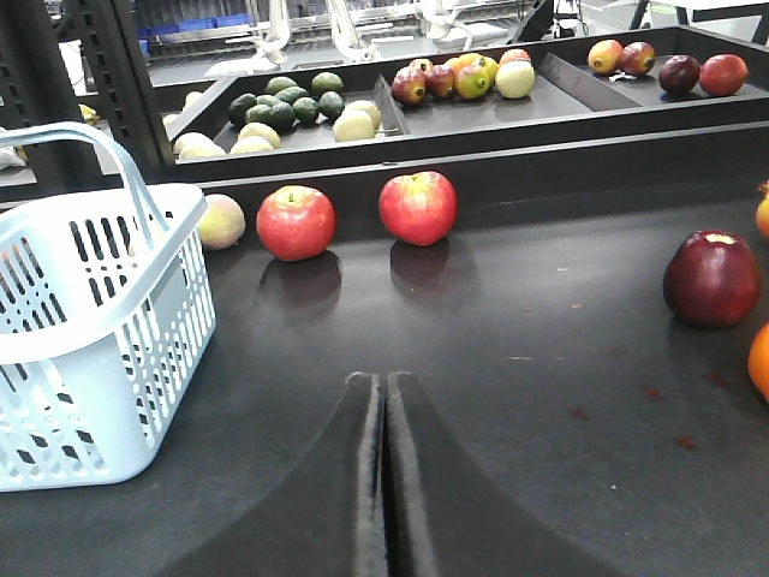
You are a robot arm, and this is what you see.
Question: need width of the apple @ <297, 215>
Roughly is fine. Tell me briefly.
Answer: Side to side, the width of the apple @ <297, 215> is about 10 centimeters.

Question: how far away is the basket @ <108, 319> from the camera in this shot
Roughly is fine. Tell me briefly.
Answer: Measured from the camera, the basket @ <108, 319> is 38 centimeters away.

